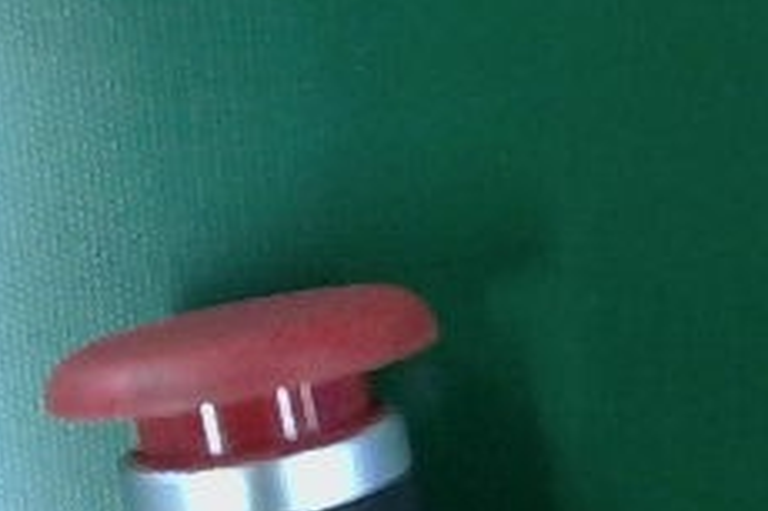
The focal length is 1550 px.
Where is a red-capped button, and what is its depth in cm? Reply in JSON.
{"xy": [258, 379], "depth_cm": 15.0}
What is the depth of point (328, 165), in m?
0.172
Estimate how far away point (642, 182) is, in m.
0.168
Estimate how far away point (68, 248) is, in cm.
17.6
